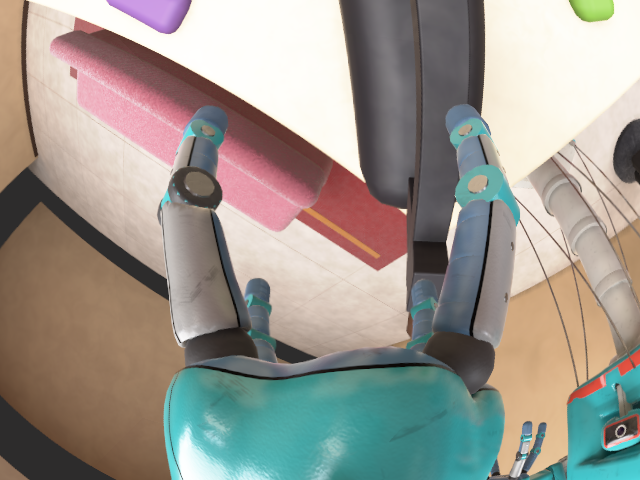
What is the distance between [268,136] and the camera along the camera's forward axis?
0.749 m

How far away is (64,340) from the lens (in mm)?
2279

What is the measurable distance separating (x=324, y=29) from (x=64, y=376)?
452.5 centimetres

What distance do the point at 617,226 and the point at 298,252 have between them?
2.550 m

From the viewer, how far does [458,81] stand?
0.386 feet

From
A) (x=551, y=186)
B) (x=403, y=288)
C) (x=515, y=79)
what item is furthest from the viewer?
(x=403, y=288)

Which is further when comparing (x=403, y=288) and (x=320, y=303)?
(x=320, y=303)

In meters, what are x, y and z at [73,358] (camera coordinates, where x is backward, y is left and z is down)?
(-2.257, 3.468, 1.667)

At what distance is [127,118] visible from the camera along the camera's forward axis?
2.722ft

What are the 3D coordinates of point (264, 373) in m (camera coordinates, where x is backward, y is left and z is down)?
(-0.038, 0.009, 0.022)

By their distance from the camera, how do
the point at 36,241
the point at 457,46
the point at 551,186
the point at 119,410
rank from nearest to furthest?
the point at 457,46 < the point at 551,186 < the point at 119,410 < the point at 36,241

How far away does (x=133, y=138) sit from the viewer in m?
0.903

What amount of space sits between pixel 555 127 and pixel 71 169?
362.8 centimetres

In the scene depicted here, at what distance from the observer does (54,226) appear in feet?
9.224

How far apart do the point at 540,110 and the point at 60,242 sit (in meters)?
5.265

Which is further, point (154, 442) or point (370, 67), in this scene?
point (154, 442)

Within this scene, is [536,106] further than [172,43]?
No

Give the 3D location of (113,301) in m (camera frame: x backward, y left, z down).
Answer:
(-3.051, 3.131, 0.932)

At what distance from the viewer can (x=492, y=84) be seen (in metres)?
0.301

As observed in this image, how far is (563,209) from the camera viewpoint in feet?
1.890

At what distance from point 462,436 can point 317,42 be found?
451mm

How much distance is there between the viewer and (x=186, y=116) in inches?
24.34

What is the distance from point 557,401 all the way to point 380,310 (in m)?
1.734
